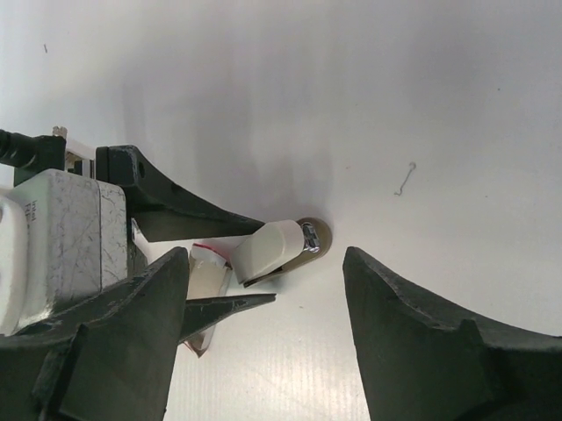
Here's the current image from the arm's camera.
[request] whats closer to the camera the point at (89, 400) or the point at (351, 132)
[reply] The closer one is the point at (89, 400).
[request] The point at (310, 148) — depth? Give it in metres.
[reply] I'd say 0.250m.
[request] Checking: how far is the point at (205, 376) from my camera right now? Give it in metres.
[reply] 0.286m.
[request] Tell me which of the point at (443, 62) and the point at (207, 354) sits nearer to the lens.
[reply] the point at (443, 62)
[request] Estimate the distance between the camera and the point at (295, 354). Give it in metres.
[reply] About 0.249m.
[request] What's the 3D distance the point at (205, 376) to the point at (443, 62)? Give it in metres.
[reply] Around 0.268m, point to point.
